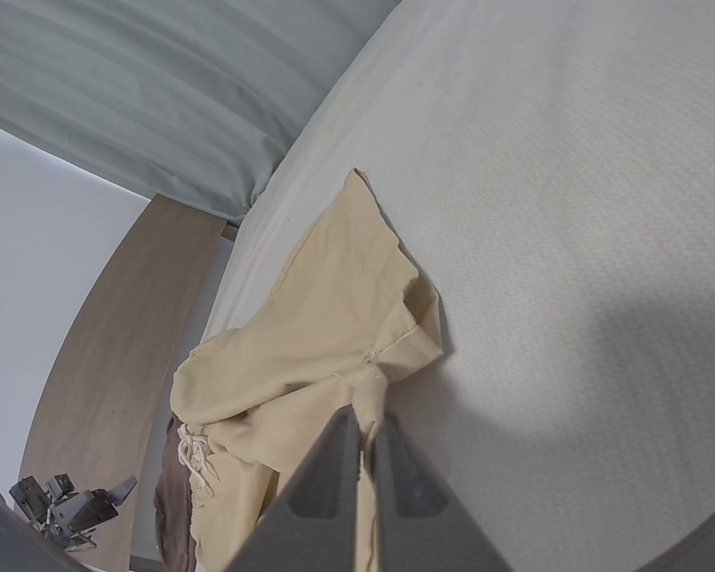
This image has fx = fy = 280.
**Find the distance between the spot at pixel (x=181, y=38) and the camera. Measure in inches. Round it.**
27 inches

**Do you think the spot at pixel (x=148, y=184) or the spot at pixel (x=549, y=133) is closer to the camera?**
The spot at pixel (x=549, y=133)

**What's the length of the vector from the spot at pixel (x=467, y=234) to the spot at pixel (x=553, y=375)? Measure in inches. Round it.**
3 inches

